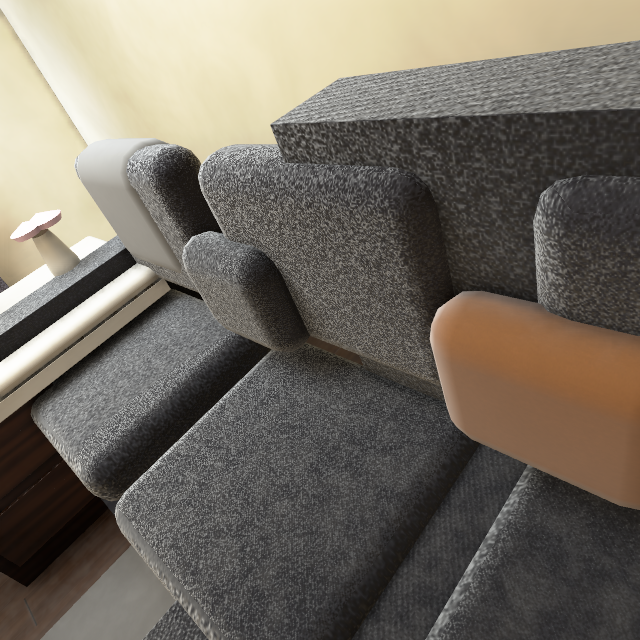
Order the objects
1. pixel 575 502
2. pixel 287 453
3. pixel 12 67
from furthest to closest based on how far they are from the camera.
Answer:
pixel 12 67 → pixel 287 453 → pixel 575 502

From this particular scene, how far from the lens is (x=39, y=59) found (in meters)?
2.44

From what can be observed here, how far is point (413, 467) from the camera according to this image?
874 millimetres

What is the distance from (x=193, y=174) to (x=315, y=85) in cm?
47.5

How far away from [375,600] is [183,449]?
54.0 centimetres

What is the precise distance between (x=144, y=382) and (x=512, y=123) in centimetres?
114.4

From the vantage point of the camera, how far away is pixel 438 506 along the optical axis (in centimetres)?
84.5

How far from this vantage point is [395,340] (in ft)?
2.82

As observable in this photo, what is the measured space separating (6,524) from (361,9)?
1.75m

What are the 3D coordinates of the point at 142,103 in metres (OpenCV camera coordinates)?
(-0.756, -0.922, 2.049)

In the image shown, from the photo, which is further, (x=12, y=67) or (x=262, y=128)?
(x=12, y=67)

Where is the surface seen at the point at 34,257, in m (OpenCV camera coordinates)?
(-1.617, -0.354, 2.724)

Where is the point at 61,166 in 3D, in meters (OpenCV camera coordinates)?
(-1.455, -0.864, 2.708)

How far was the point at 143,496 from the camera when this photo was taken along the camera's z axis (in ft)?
3.37

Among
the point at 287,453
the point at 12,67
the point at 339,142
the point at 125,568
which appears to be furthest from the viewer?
the point at 12,67

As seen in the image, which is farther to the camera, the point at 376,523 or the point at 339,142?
the point at 376,523

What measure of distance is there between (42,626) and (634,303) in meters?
1.79

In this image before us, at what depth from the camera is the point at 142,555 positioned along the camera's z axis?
0.96 meters

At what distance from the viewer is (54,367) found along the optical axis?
1427 millimetres

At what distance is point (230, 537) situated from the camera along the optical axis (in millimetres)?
887

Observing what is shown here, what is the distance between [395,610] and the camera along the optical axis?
0.75 meters

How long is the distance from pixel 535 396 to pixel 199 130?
172.0 centimetres

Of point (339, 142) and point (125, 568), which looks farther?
point (125, 568)
